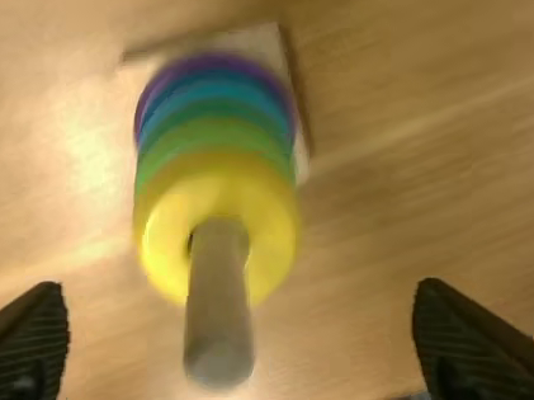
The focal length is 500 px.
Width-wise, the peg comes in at 1.4 cm.
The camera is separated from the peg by 9.9 cm.
